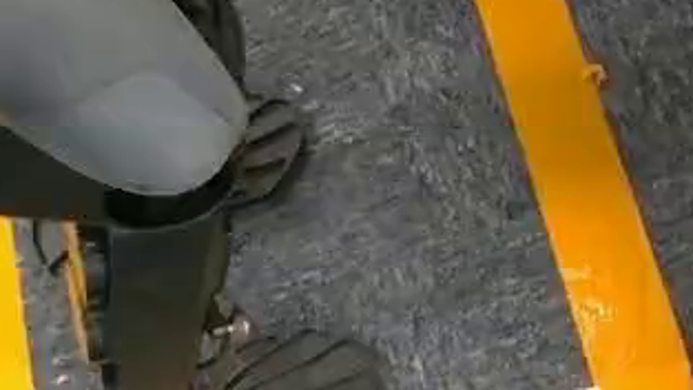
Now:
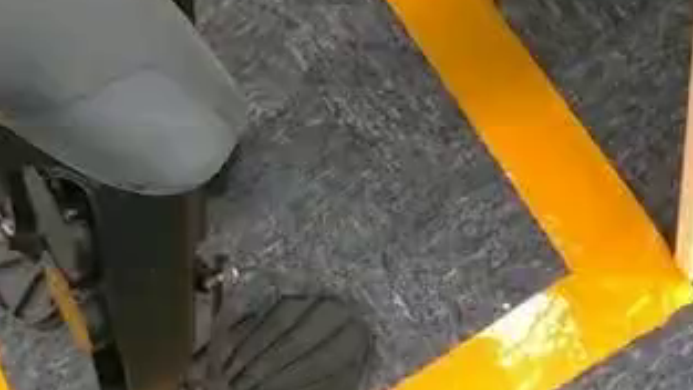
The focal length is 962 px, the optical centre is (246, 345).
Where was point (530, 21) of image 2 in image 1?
[628, 117]
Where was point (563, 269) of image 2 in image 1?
[587, 380]
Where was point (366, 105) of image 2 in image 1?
[442, 157]
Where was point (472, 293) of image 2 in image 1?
[491, 379]
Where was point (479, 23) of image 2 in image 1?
[577, 105]
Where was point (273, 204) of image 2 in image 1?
[324, 232]
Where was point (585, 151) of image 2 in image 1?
[644, 269]
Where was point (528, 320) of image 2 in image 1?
out of view
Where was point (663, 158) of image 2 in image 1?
out of view
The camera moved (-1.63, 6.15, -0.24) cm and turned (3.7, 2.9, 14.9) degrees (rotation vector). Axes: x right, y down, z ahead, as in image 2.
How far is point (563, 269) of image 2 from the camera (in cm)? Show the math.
Same point in image 1: (587, 380)
Lens distortion: small
With the camera's turn undone = (587, 380) rotated by (-3.7, -2.9, -14.9) degrees = (540, 359)
Parallax in y = 359 - 269 = 90 px
Pixels from centre = 359 - 345 = 14 px
Depth = (focal length * move down - pixels from centre * move ahead) / parallax = (962 * 6.15 - 14 * (-0.24)) / 90 = (5916.3 - (-3.36)) / 90 = 5919.66 / 90 = 65.8 cm
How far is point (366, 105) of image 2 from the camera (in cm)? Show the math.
Same point in image 1: (442, 157)
Lens distortion: small
With the camera's turn undone = (442, 157) rotated by (-3.7, -2.9, -14.9) degrees = (345, 184)
Parallax in y = 184 - 105 = 79 px
Pixels from centre = 184 - 345 = -161 px
Depth = (focal length * move down - pixels from centre * move ahead) / parallax = (962 * 6.15 - (-161) * (-0.24)) / 79 = (5916.3 - 38.64) / 79 = 5877.66 / 79 = 74.4 cm
